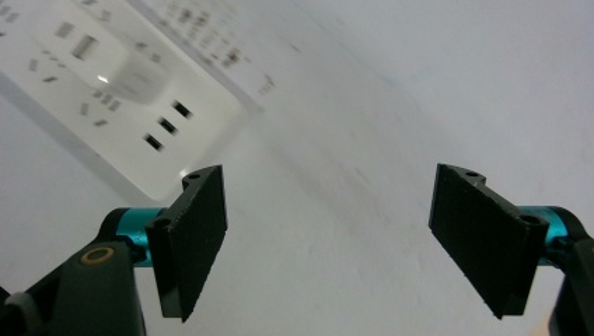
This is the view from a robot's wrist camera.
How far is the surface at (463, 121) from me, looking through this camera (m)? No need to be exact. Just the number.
0.23
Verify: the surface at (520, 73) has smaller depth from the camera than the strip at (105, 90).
no
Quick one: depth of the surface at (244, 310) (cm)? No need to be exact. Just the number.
23
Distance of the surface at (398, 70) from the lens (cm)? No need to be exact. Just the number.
23
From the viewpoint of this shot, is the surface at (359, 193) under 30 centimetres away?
yes
